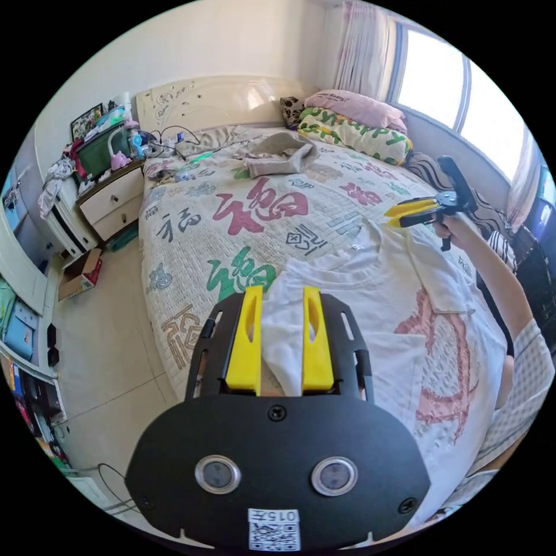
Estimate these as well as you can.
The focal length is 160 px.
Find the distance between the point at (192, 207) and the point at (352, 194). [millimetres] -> I'd say 506 mm.
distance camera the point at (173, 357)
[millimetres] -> Roughly 212 mm.
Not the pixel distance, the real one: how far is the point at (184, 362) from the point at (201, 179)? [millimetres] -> 609 mm
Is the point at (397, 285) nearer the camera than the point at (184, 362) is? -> no
